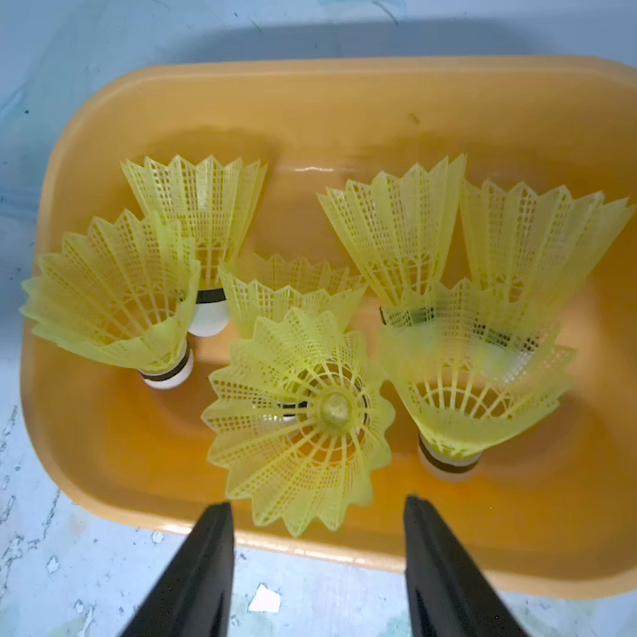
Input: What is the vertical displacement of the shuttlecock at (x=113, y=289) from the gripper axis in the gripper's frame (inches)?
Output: Up by 0.4 inches
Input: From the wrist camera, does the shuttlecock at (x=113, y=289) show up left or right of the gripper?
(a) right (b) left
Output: (b)
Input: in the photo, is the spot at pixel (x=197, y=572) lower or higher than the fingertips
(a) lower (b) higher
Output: (a)
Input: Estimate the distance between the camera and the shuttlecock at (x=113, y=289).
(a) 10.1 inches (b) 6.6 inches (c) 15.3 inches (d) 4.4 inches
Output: (b)
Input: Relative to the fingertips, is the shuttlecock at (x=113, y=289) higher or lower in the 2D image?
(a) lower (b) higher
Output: (b)
